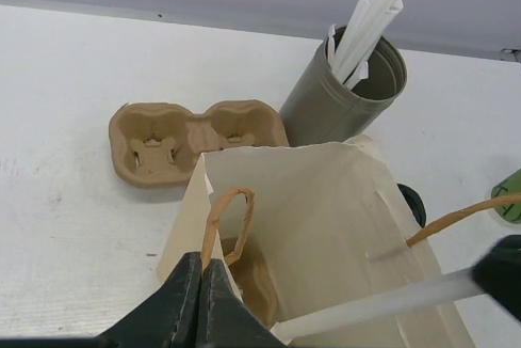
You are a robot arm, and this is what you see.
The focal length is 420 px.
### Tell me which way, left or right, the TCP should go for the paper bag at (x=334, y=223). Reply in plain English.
From the hand's current position, the paper bag is to the right.

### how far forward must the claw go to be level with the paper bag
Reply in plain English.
Moving straight along its axis, the tool tip reaches the level of the paper bag after 0.121 metres.

